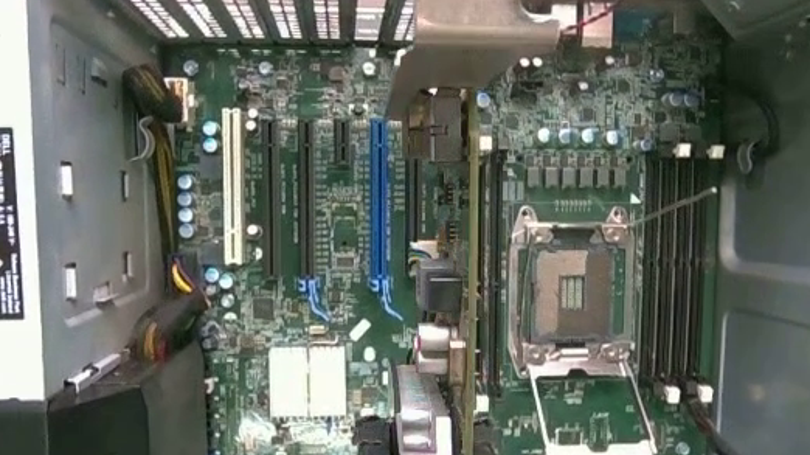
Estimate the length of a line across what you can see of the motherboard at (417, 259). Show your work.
True size: about 30.9 cm
Opposite edges: (197, 263), (714, 255)
Apparent size = sqrt((714 - 197)^2 + (263 - 255)^2) = 517 px
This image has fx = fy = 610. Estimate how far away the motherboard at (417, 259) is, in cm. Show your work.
Depth = focal length * true size / apparent size = 610 * 30.9 / 517 = 36.5 cm
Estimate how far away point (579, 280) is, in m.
0.37
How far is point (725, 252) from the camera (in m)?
0.37
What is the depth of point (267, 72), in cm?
34.6
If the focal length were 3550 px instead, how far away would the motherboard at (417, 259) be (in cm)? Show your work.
Depth = focal length * true size / apparent size = 3550 * 30.9 / 517 = 212.2 cm
